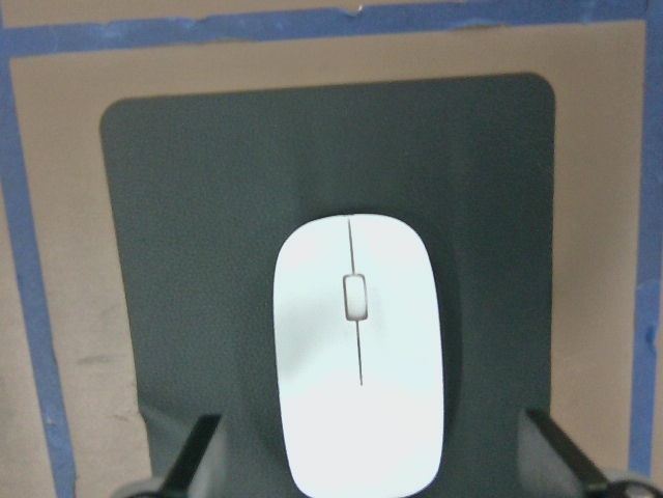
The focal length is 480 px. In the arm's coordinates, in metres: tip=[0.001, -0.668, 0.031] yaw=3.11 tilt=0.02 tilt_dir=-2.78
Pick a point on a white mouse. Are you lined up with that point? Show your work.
White mouse: at (357, 341)
Spot straight below the gripper: (367, 412)
Offset right in the image: about -0.003 m
Offset up in the image: about 0.026 m
Image right, in the arm's axes = (cos(yaw), sin(yaw)) = (cos(3.11), sin(3.11)) = (-1.000, 0.032)
Image up, in the arm's axes = (-sin(yaw), cos(yaw)) = (-0.032, -1.000)
Move = offset right * image right + offset up * image up = -0.003 * (-1.000, 0.032) + 0.026 * (-0.032, -1.000) = (0.002, -0.026) m
Goal = tip + move = (0.001, -0.668) + (0.002, -0.026) = (0.003, -0.694) m
Length of the move = sqrt(0.002^2 + (-0.026)^2) = 0.026 m
Lined up (within 0.02 m)? 0.026 >= 0.02, so no
